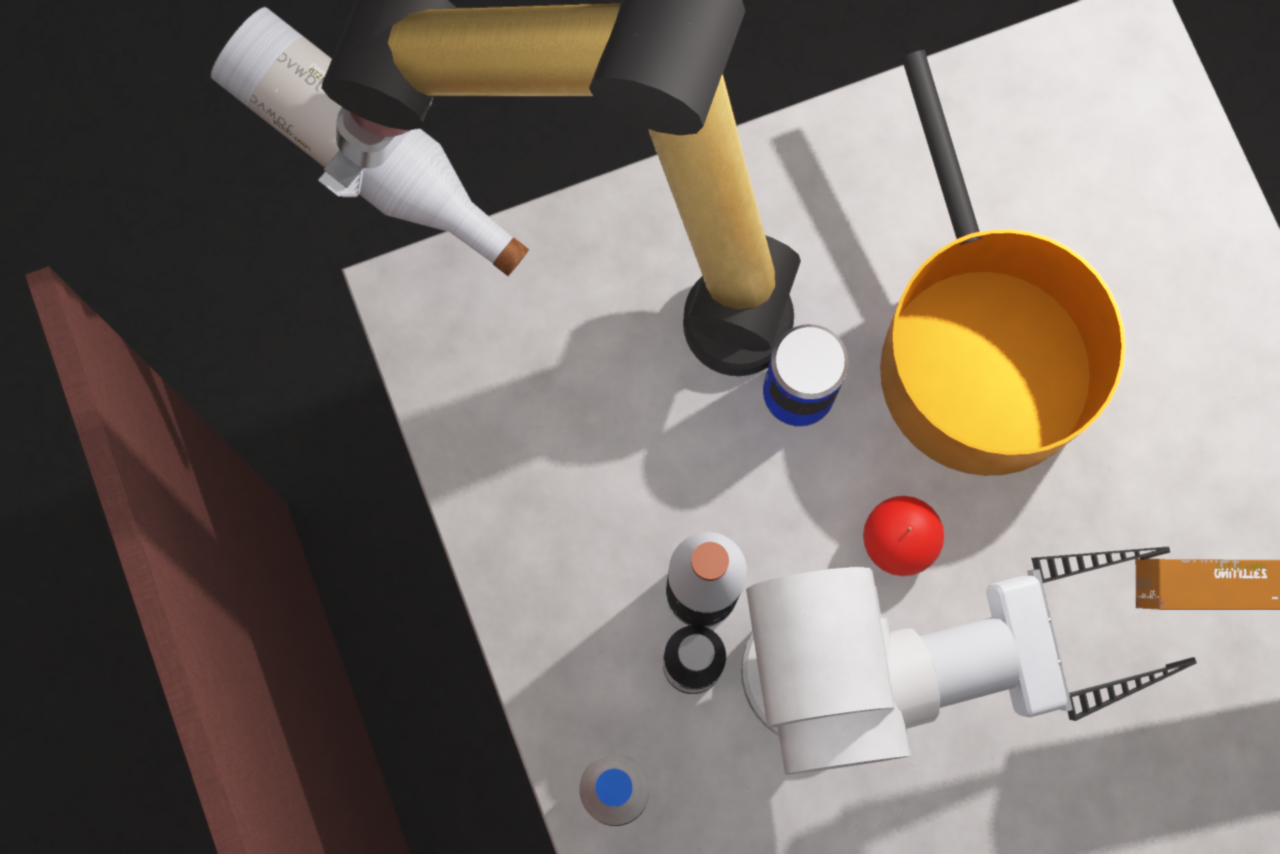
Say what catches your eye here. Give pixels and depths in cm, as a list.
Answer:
- pot (995, 332): 182.6 cm

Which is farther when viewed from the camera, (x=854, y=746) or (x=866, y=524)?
(x=866, y=524)

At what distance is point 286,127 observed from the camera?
66.02 inches

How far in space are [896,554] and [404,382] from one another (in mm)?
472

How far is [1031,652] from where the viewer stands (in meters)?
1.563

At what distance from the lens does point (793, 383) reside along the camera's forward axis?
1694 millimetres

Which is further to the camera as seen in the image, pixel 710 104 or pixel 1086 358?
pixel 1086 358

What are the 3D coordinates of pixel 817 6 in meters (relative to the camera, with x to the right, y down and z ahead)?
(0.254, -0.602, 2.848)

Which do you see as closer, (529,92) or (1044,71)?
(529,92)

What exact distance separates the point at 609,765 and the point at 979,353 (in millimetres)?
518

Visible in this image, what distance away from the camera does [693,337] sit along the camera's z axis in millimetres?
1793

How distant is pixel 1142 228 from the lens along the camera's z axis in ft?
6.075

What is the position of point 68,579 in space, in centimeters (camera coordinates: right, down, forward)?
(-76.8, 20.5, 267.4)

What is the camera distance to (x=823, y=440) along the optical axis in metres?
1.809

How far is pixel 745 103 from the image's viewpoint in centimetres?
281.8

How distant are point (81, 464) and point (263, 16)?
3.922 ft

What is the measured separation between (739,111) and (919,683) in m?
1.447

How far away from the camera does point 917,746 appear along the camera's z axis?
1.752 m
